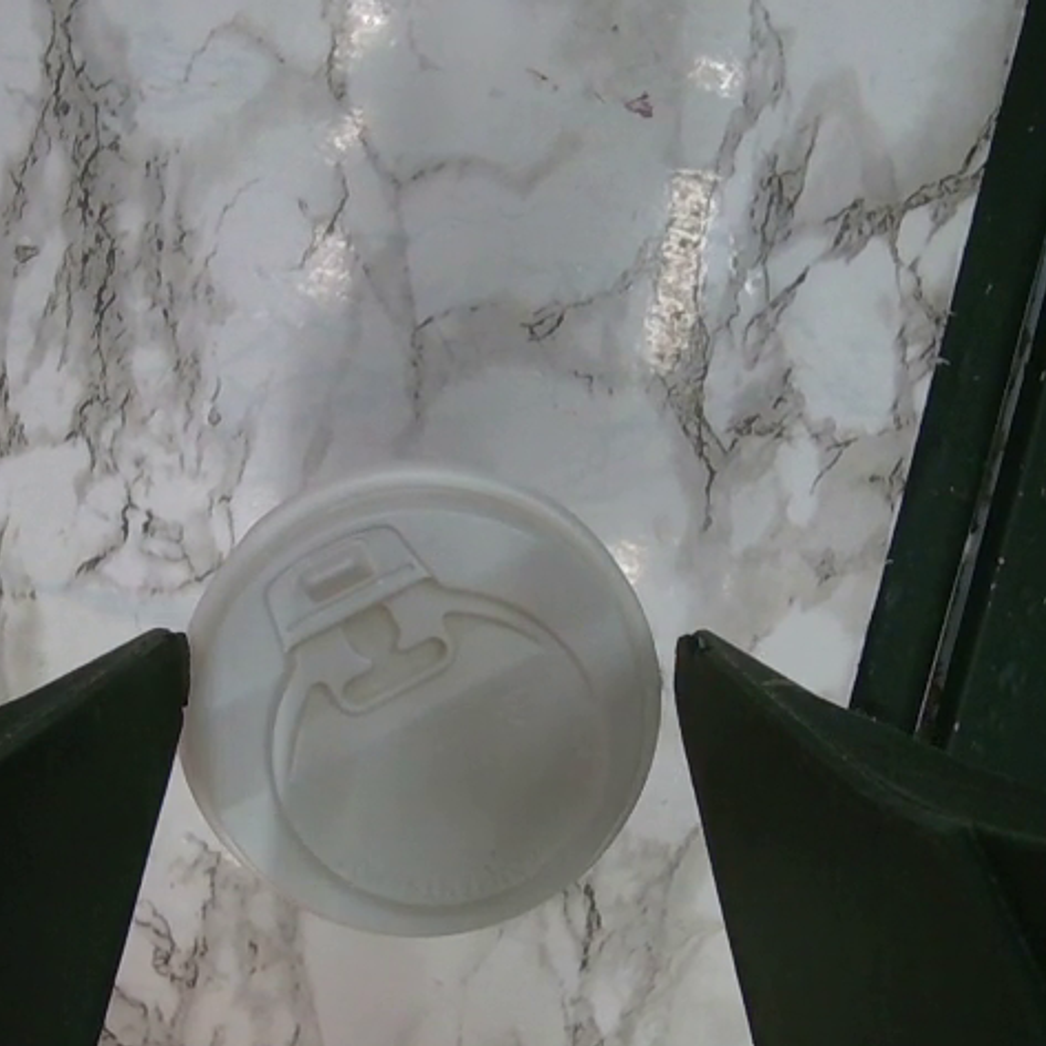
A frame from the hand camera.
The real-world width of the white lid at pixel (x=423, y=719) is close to 8.1 centimeters.
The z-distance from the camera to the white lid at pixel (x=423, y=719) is 15.2 centimeters.
